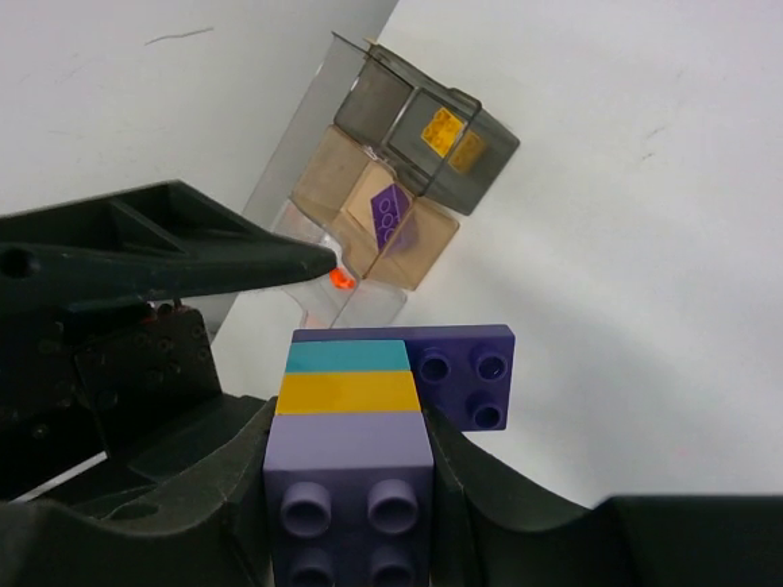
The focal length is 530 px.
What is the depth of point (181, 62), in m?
0.586
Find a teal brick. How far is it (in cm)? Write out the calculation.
Pixel: (340, 356)
Opposite edges: (287, 357), (406, 355)
Span in the image = sqrt((406 - 287)^2 + (357 - 355)^2) = 119 px
Actual span ≈ 3.1 cm
Distance from the camera = focal length * actual span / span in the image = 530 * 3.1 / 119 = 13.8 cm
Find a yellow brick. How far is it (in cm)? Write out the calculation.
Pixel: (367, 390)
Opposite edges: (279, 394), (414, 390)
Span in the image = sqrt((414 - 279)^2 + (394 - 390)^2) = 135 px
Actual span ≈ 3.1 cm
Distance from the camera = focal length * actual span / span in the image = 530 * 3.1 / 135 = 12.2 cm
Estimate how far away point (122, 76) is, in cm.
56.8
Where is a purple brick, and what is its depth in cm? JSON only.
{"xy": [346, 475], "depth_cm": 9.6}
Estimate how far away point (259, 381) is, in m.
0.634
